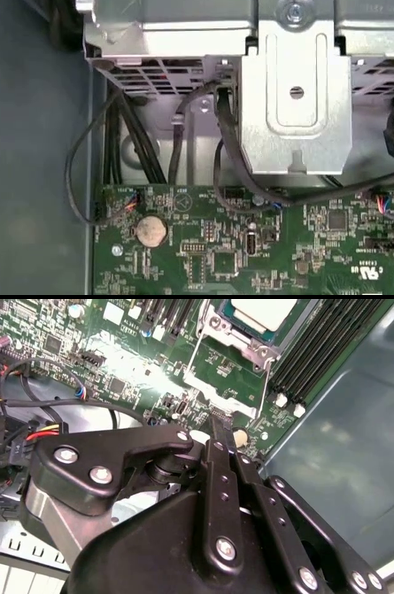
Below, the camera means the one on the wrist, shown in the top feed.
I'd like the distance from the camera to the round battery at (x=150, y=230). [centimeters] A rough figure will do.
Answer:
23 cm
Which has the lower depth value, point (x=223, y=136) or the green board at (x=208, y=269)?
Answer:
point (x=223, y=136)
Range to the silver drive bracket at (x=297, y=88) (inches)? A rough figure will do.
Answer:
6 in
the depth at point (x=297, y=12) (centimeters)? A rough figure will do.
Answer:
16 cm
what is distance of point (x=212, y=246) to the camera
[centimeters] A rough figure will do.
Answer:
23 cm
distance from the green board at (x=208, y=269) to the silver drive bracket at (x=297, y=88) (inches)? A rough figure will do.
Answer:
5 in
